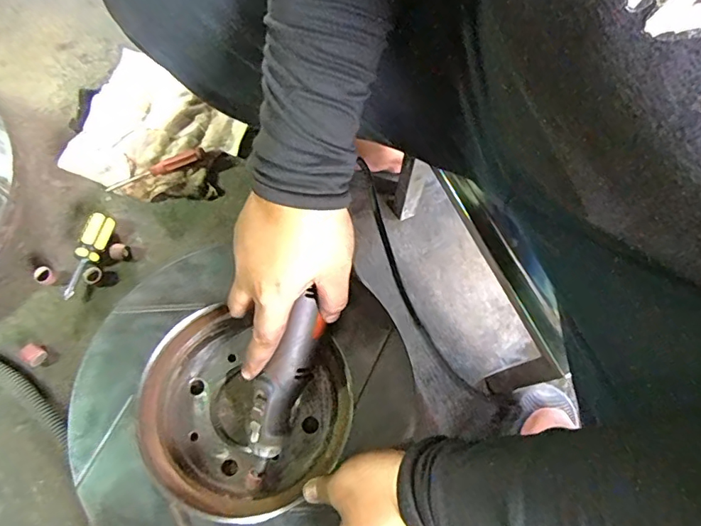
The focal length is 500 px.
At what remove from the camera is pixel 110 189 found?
48.1 centimetres

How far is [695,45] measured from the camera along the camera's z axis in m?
0.14

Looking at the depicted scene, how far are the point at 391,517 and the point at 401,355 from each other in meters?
0.13

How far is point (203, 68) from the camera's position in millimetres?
375

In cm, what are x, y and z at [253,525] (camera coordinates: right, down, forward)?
(-6.7, 18.3, 35.1)

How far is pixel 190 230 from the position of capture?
1.556 feet

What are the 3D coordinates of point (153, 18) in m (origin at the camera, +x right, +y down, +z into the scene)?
(-0.135, -0.168, 0.346)

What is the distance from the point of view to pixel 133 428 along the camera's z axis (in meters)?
0.38

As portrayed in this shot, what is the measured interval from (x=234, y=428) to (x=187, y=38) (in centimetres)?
30.0

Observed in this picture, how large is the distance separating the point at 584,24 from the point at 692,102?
38 mm

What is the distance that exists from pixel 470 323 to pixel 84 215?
0.49 m

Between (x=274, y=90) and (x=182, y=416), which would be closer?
(x=274, y=90)

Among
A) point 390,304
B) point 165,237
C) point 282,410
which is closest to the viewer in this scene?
point 282,410

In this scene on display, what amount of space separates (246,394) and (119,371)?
0.10 meters

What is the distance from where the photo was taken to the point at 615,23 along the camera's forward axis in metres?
0.14

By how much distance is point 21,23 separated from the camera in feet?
1.81

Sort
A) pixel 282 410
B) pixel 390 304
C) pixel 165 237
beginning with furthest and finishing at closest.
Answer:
pixel 390 304 > pixel 165 237 > pixel 282 410

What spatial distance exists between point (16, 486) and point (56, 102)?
36.3 centimetres

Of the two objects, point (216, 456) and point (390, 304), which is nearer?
point (216, 456)

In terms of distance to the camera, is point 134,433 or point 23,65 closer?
point 134,433

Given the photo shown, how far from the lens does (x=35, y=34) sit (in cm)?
54.6

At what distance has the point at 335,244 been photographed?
32.2 cm

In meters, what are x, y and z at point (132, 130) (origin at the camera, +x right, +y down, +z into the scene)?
(-0.216, -0.132, 0.500)
